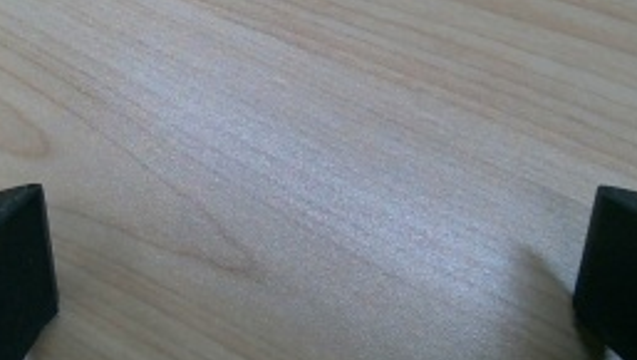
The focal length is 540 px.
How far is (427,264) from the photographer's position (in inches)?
3.96

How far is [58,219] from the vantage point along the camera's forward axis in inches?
3.85

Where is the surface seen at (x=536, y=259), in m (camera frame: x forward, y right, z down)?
(0.103, 0.039, 0.014)

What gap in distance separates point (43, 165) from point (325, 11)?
71 millimetres

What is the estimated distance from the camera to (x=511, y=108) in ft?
0.384

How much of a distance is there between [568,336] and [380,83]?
0.059 meters

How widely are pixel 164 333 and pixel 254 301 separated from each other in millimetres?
16

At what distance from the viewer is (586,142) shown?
0.115 metres

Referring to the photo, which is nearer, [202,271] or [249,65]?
[202,271]

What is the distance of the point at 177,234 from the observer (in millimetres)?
99

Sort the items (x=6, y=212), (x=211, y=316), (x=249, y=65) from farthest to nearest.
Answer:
(x=249, y=65), (x=211, y=316), (x=6, y=212)

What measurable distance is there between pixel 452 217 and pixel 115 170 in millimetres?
66

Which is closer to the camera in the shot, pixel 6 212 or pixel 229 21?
pixel 6 212

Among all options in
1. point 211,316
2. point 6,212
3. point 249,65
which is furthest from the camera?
point 249,65

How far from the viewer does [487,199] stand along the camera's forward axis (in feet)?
0.352

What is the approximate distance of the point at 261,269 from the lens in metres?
0.097

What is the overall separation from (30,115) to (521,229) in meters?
0.100

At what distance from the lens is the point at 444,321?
3.80 inches

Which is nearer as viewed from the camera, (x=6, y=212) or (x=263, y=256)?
(x=6, y=212)

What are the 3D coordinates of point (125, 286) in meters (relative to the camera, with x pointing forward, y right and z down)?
(0.094, -0.034, 0.019)

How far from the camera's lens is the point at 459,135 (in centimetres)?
11.3

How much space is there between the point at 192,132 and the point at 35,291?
4.6cm

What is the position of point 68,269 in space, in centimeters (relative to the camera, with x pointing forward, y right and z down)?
(9.4, -4.5, 1.6)
